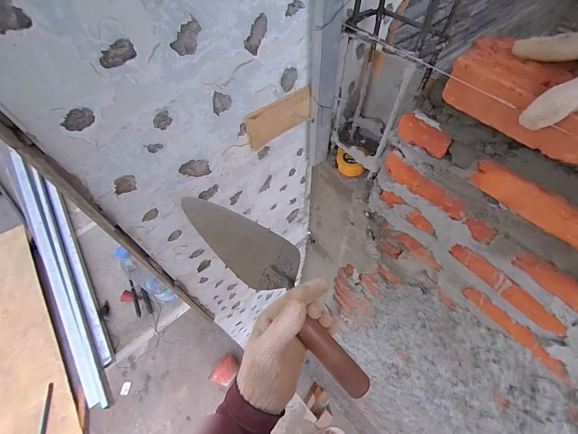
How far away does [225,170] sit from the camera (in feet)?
1.577

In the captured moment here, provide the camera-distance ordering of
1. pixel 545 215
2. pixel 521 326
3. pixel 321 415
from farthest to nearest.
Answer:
pixel 321 415, pixel 521 326, pixel 545 215

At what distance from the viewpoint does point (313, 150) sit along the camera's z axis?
57.5cm

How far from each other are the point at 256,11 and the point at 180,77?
0.399ft

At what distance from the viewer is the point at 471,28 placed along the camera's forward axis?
71.6 cm

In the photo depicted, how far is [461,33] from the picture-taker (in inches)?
27.23

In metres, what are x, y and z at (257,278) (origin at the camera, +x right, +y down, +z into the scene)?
(-0.042, 0.083, 0.377)

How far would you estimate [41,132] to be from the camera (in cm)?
27.2

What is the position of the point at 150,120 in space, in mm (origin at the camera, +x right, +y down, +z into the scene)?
(-165, -114, 334)

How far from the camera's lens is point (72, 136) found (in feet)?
0.954

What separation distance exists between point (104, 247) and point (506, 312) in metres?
1.247

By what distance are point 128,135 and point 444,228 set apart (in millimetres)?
475

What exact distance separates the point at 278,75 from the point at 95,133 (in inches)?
10.11

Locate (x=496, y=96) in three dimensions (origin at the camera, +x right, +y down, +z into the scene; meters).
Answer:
(0.222, -0.129, 0.299)

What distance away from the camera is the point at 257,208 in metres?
0.630

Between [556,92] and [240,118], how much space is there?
0.360 m

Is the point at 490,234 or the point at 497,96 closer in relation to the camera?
the point at 497,96

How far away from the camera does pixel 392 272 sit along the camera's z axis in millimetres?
669

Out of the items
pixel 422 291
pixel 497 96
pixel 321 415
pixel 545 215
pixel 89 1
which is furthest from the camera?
pixel 321 415

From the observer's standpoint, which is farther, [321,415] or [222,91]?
[321,415]

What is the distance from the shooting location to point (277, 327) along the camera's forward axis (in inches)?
10.92

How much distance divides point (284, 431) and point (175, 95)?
128.9cm

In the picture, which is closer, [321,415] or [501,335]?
[501,335]
